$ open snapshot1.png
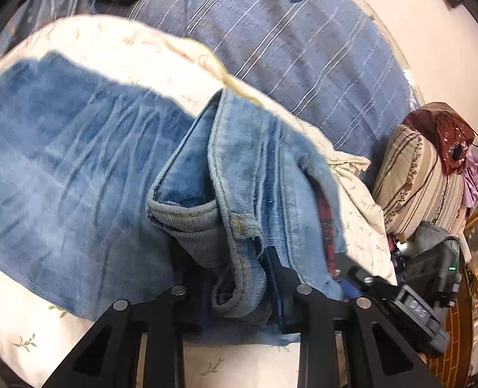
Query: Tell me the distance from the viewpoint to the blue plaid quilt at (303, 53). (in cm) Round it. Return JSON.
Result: {"result_cm": 35}
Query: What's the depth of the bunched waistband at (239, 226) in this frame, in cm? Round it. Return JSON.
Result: {"result_cm": 9}
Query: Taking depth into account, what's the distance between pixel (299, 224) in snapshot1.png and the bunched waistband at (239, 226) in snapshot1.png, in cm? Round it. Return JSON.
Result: {"result_cm": 6}
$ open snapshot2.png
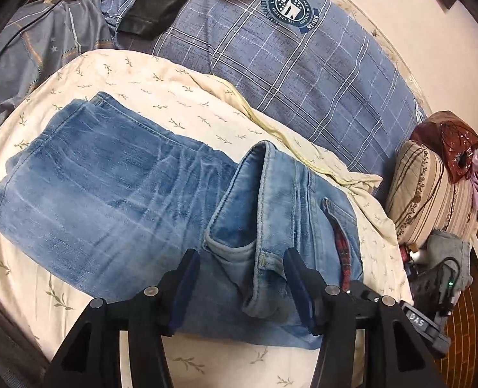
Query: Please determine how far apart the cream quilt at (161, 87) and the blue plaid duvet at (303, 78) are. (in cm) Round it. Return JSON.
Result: {"result_cm": 33}
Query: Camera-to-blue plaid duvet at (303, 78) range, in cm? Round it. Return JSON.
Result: {"result_cm": 42}
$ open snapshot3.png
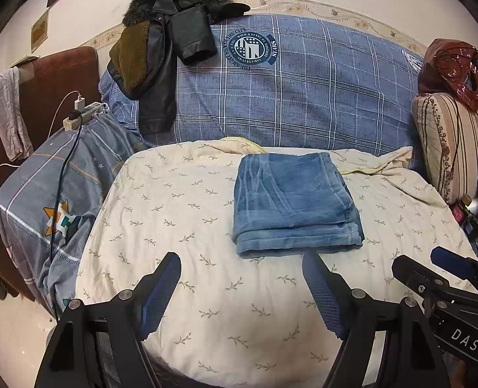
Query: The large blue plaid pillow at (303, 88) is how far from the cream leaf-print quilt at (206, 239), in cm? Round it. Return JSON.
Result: {"result_cm": 56}
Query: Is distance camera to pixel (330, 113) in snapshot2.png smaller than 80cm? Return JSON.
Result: {"result": true}
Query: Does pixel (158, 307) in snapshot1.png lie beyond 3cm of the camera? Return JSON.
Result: {"result": true}
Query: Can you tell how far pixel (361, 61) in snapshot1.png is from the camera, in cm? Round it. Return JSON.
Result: {"result_cm": 36}
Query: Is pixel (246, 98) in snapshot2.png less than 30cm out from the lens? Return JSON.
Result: {"result": false}
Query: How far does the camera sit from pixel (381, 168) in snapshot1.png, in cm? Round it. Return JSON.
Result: {"result_cm": 45}
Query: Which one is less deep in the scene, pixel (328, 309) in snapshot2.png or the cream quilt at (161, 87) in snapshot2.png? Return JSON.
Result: {"result": "pixel (328, 309) in snapshot2.png"}
